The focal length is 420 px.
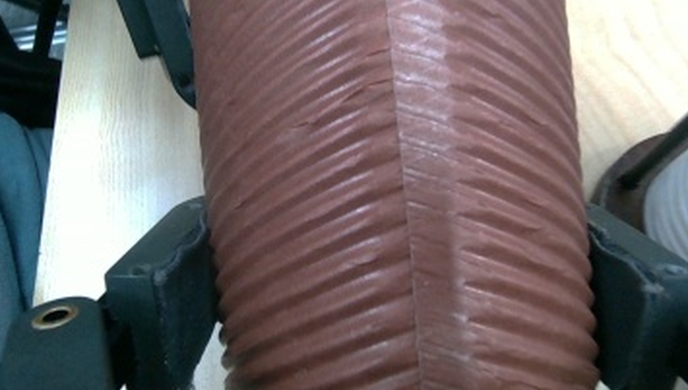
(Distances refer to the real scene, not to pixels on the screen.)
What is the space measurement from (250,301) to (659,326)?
0.06 metres

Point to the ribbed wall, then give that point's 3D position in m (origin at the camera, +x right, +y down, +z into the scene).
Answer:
[392, 204], at (0.006, 0.001, 0.055)

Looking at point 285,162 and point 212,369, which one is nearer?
point 285,162

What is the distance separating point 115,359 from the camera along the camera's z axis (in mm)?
63

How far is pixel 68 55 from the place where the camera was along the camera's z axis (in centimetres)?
24.6

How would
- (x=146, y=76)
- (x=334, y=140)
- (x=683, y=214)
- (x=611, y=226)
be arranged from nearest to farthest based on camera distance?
1. (x=334, y=140)
2. (x=611, y=226)
3. (x=683, y=214)
4. (x=146, y=76)

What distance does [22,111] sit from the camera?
26.9 centimetres

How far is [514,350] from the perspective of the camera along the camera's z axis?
0.06m

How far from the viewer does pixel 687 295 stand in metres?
0.06

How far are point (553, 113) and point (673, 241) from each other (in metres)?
0.13

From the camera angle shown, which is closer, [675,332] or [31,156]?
[675,332]

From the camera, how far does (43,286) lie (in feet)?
0.60

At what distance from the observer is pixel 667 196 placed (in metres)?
0.16

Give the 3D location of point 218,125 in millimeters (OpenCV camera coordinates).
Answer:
(-21, -12, 71)

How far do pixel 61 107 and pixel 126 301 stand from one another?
0.21m

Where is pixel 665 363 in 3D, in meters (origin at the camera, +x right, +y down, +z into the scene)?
(0.052, 0.027, 0.067)

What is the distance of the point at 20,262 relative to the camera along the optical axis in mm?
201

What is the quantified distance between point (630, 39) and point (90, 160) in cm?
29.6
